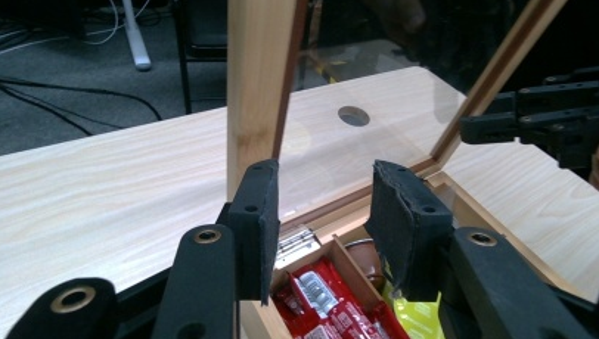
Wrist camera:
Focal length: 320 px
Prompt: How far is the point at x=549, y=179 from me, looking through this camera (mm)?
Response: 461

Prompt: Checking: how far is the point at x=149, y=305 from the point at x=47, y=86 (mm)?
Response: 1668

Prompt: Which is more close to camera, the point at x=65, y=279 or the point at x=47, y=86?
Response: point at x=65, y=279

